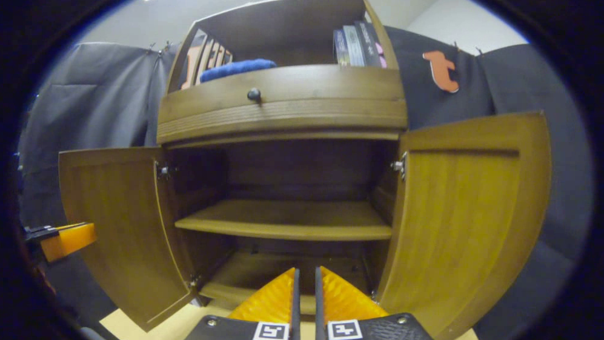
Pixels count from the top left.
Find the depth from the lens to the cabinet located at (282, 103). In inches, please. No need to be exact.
~13in.
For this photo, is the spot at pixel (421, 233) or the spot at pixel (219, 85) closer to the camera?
The spot at pixel (421, 233).
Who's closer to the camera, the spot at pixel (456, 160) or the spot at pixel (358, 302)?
The spot at pixel (358, 302).
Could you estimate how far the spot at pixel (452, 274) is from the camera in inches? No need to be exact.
~5in.
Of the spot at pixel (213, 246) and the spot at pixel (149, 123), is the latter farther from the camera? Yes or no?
Yes.
